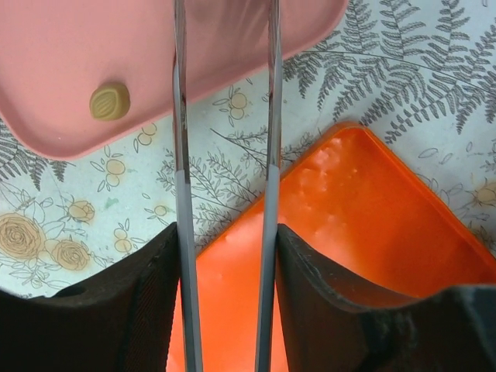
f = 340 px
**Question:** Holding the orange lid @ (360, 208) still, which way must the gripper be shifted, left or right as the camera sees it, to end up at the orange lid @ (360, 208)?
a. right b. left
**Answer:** a

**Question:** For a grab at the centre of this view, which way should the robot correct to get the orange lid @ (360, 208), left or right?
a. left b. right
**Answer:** b

